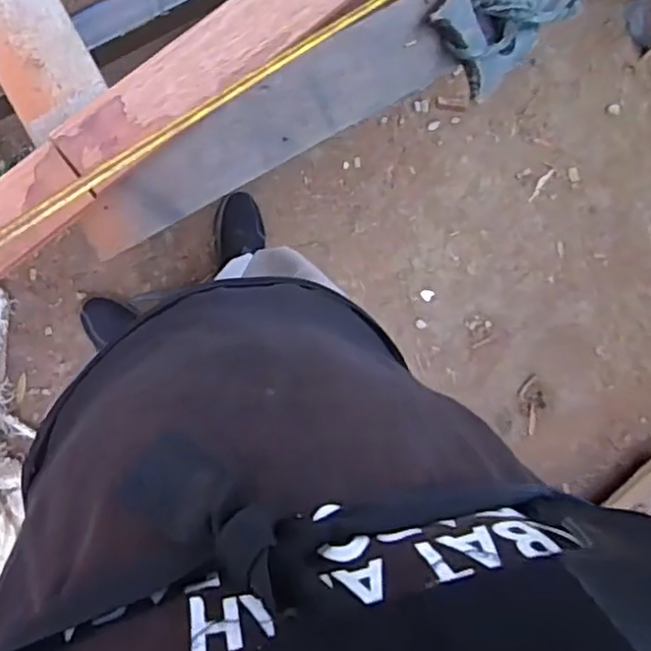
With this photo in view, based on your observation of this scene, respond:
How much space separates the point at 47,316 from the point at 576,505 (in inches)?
45.19

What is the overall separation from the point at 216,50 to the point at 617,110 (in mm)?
1348

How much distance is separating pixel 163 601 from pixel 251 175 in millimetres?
459

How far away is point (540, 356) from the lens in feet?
5.324

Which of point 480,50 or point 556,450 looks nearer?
point 480,50

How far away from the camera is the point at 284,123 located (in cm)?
62.1

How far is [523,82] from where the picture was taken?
4.948 ft

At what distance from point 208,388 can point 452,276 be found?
1.235 metres

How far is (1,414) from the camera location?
118.2cm

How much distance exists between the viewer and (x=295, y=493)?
275mm

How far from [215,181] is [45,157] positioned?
173 mm

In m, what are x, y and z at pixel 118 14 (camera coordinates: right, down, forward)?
(-0.225, -0.340, 0.621)

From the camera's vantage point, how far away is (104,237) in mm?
588

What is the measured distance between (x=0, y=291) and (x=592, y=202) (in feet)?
4.360

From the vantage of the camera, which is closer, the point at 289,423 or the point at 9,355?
the point at 289,423

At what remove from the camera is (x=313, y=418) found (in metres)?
0.312

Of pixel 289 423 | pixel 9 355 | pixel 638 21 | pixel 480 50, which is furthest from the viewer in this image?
pixel 638 21

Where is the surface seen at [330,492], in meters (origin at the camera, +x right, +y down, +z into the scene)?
(-0.002, 0.063, 0.277)

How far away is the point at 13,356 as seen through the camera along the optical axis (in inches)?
47.39

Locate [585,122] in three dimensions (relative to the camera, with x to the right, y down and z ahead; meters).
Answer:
(0.577, -0.485, 1.573)

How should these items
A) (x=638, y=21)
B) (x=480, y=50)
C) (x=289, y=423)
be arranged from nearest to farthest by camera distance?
1. (x=289, y=423)
2. (x=480, y=50)
3. (x=638, y=21)

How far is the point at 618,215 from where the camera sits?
1.622 metres
